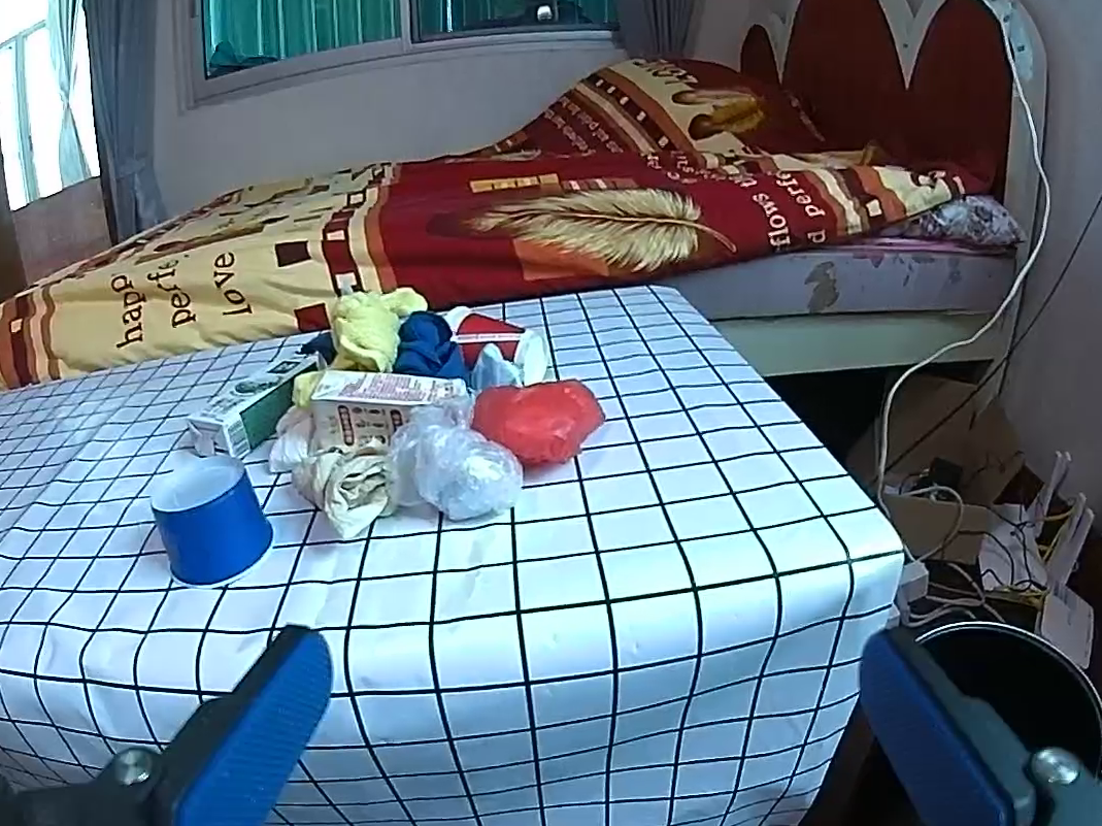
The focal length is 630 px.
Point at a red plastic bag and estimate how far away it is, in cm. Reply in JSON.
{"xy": [541, 424], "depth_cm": 39.9}
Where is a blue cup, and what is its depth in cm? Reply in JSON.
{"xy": [214, 531], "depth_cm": 32.6}
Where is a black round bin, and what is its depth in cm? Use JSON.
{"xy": [1045, 699], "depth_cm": 46.9}
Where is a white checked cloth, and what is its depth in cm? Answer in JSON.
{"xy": [604, 685], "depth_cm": 31.2}
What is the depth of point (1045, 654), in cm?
46.9
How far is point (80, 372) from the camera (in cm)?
68.5
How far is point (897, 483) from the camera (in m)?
1.07
